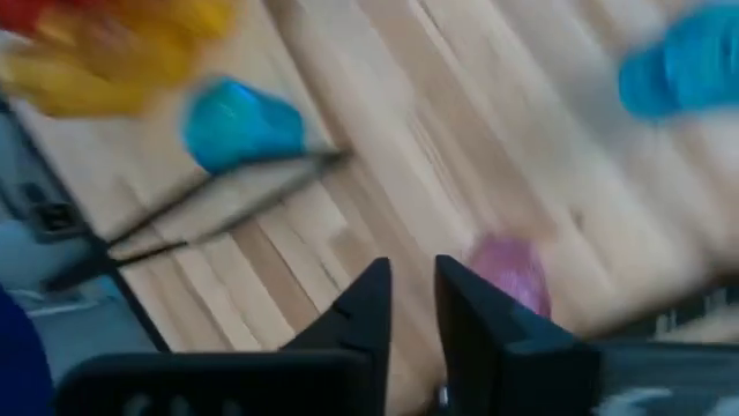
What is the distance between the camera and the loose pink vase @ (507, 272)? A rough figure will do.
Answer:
0.34 m
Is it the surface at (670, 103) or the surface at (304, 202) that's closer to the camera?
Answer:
the surface at (670, 103)
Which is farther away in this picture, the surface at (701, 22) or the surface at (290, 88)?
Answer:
the surface at (290, 88)
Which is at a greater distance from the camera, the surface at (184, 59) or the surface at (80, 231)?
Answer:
the surface at (80, 231)
